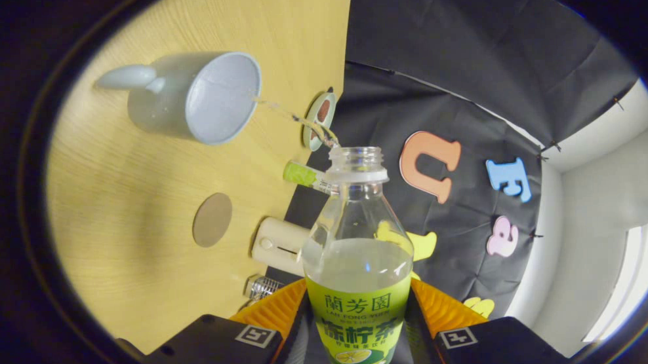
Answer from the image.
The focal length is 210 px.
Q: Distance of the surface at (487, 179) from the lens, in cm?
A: 83.0
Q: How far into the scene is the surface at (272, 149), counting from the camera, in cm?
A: 47.9
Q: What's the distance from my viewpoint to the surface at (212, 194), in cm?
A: 31.7
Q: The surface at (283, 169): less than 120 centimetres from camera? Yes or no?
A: Yes
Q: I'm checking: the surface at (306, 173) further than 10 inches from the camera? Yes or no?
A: Yes
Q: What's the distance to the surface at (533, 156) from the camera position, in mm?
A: 836
